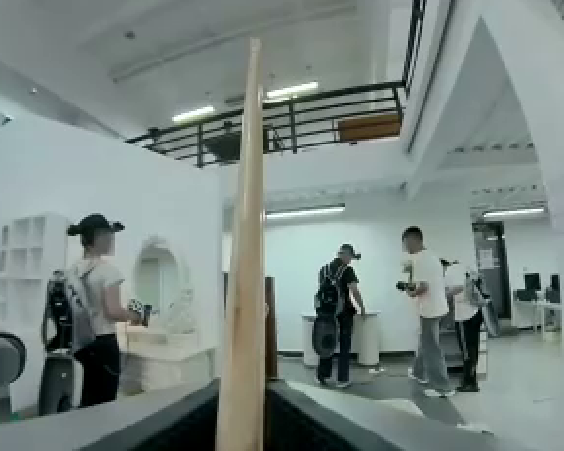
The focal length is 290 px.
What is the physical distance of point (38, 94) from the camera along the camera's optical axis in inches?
205.11

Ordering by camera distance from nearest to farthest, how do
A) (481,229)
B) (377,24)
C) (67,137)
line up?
(67,137)
(377,24)
(481,229)

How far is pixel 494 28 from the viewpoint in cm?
106.7

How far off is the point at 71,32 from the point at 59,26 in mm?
275

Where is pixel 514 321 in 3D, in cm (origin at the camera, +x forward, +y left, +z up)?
(521.2, -488.7, -194.0)

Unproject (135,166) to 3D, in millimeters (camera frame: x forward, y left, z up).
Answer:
(2418, 1301, 533)

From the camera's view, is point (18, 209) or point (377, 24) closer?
point (18, 209)

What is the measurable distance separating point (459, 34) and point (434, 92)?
71.6 centimetres

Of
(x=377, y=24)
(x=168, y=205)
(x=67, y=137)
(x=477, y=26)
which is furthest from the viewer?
(x=377, y=24)

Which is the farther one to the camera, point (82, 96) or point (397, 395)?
point (82, 96)

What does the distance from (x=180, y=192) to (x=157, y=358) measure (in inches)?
50.24

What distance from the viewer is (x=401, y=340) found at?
429.3 cm

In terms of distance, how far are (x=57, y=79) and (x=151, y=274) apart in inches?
238.43

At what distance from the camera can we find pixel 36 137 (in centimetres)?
294.4

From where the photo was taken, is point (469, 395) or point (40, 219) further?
point (469, 395)

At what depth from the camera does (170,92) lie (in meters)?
6.972

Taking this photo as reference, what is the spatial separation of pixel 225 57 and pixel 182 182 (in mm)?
5077

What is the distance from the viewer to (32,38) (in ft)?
13.608

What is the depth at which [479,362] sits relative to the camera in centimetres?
353.5

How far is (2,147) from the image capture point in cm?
317.8

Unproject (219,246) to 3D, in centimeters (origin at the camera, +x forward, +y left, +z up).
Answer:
(217.5, 46.9, -16.3)

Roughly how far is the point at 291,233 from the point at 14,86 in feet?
22.371

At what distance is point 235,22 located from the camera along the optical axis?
513.0cm
